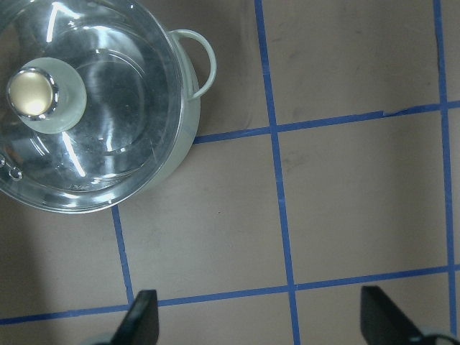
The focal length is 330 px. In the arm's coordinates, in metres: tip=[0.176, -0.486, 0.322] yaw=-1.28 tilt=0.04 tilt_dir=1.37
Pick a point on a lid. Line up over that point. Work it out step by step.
Lid: pixel (95, 149)
Going straight down, the gripper lands at: (248, 195)
Gap right in the picture ≈ -0.183 m
Gap up in the picture ≈ 0.070 m
Picture right, in the arm's axes = (cos(yaw), sin(yaw)) = (cos(-1.28), sin(-1.28)) = (0.287, -0.958)
Picture up, in the arm's axes = (-sin(yaw), cos(yaw)) = (0.958, 0.287)
Move = gap right × picture right + gap up × picture up = -0.183 × (0.287, -0.958) + 0.070 × (0.958, 0.287) = (0.015, 0.195) m
New position = tip + move = (0.176, -0.486) + (0.015, 0.195) = (0.191, -0.291) m
Distance to move = √(0.015² + 0.195²) = 0.196 m
Lined up before moving (within 0.02 m)? 0.196 ≥ 0.02, so no
